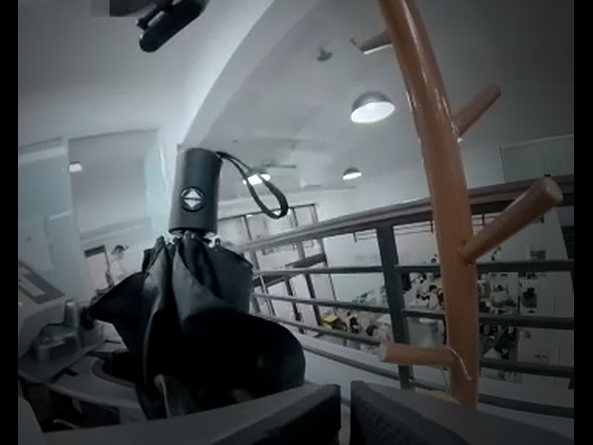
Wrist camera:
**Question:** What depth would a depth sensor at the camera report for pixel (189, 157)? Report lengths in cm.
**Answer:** 17.8cm.

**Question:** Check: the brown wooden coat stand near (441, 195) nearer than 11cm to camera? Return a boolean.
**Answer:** False

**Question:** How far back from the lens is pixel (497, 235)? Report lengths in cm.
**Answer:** 12.7cm.

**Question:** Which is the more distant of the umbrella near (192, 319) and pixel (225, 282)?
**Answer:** Pixel (225, 282).

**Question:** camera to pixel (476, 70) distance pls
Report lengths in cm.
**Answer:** 353.2cm.

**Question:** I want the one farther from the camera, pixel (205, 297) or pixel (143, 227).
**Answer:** Pixel (143, 227).

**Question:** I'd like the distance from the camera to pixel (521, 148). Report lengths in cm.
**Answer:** 439.3cm.

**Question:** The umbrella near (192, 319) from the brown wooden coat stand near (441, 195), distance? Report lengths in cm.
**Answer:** 19.7cm.

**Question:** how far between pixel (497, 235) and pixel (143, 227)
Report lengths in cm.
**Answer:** 545.4cm.

